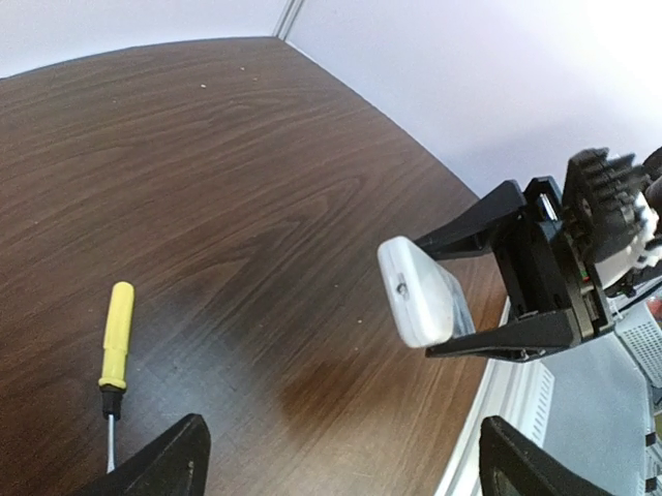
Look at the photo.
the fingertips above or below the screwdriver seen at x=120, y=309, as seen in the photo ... Below
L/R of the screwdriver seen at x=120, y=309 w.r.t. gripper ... Left
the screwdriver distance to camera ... 8.4 inches
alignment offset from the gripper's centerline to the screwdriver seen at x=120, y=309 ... Left 6.3 inches; down 1.4 inches
